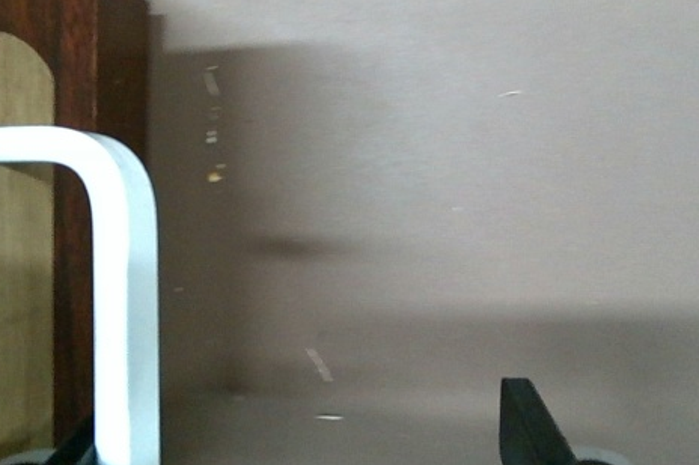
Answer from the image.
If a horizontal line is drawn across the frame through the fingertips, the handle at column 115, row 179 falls above it.
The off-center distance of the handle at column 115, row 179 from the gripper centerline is 3.9 centimeters left.
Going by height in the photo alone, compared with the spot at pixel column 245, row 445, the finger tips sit higher.
